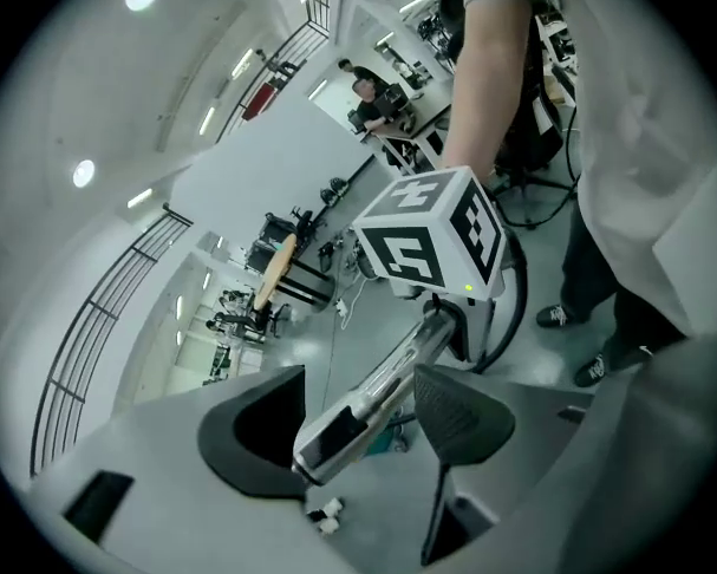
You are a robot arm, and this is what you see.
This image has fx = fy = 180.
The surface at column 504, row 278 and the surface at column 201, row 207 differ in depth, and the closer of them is the surface at column 504, row 278.
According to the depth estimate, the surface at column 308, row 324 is 2.42 metres from the camera.
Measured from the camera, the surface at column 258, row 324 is 2.85 metres away.
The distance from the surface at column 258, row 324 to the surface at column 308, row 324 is 1.15 metres.
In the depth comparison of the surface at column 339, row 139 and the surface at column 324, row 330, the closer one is the surface at column 324, row 330.
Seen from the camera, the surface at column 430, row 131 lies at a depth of 0.78 metres.
